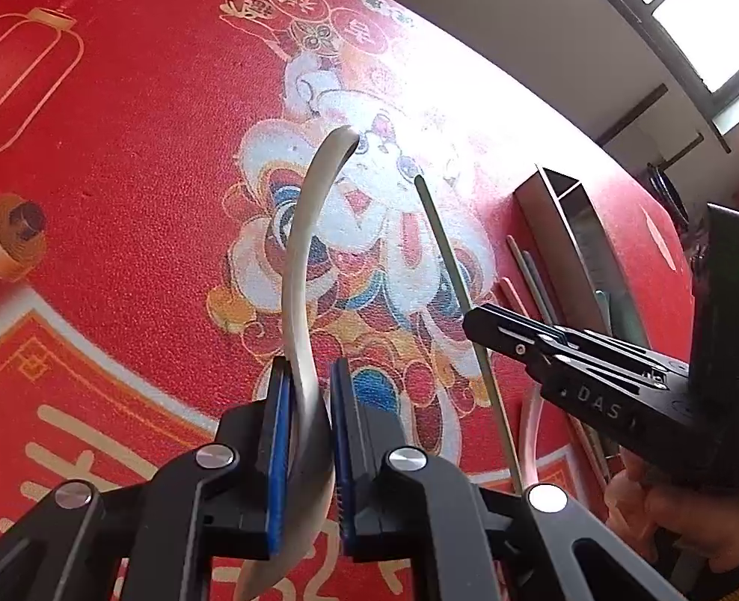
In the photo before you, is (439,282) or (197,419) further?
(439,282)

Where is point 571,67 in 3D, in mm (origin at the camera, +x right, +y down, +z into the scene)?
(686, -725, 1263)

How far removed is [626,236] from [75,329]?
65.3 centimetres

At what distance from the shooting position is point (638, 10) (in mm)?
1128

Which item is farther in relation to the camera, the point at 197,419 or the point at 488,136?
the point at 488,136

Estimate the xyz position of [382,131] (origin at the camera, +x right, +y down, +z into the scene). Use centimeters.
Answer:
(1.3, -13.6, 35.6)

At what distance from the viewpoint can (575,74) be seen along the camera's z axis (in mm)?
1286

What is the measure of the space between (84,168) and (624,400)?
275 mm

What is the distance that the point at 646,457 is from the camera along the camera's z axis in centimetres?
15.0

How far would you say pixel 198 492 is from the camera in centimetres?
6.8

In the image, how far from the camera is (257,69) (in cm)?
30.7

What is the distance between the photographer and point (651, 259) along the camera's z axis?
617 mm

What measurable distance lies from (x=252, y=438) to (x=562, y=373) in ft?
0.452

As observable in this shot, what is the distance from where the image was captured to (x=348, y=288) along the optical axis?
270 millimetres

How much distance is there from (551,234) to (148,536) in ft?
1.338

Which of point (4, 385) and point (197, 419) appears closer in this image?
point (4, 385)

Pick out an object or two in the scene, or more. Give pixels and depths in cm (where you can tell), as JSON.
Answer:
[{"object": "thin stick", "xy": [457, 277]}, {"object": "white ceramic spoon", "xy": [297, 269], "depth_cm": 13.4}]

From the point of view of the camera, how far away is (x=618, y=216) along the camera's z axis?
599 mm
